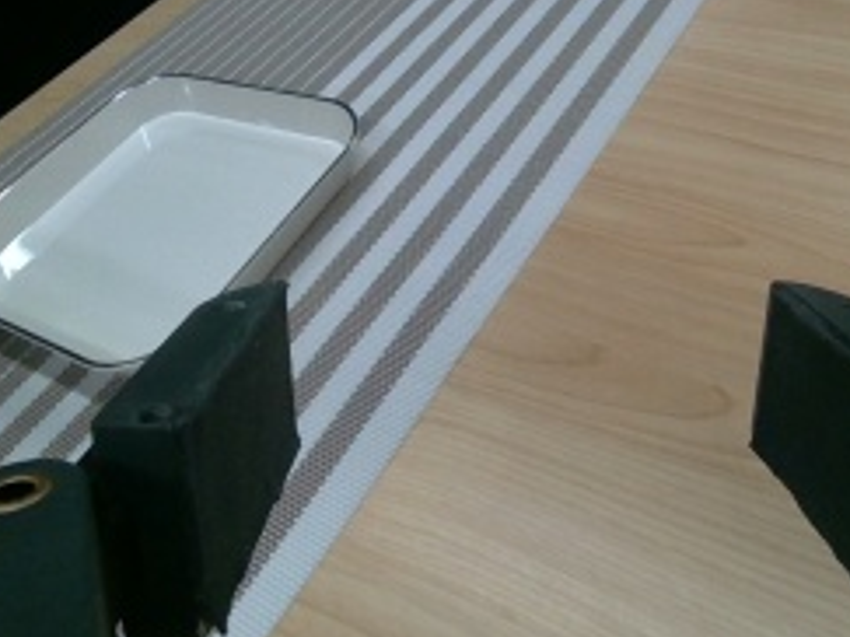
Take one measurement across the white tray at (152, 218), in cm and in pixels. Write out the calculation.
Real size ≈ 15.2 cm
Opposite edges: (21, 330), (295, 96)
Size in the image = √((295 − 21)² + (330 − 96)²) = 360 px
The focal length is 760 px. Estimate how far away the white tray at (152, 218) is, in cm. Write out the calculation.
Depth = focal length × real size / size in the image = 760 × 15.2 / 360 = 32.1 cm
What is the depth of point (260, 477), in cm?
8.7
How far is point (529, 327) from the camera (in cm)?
25.5
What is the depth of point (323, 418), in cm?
24.8
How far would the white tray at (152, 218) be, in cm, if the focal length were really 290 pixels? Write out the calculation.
Depth = focal length × real size / size in the image = 290 × 15.2 / 360 = 12.2 cm
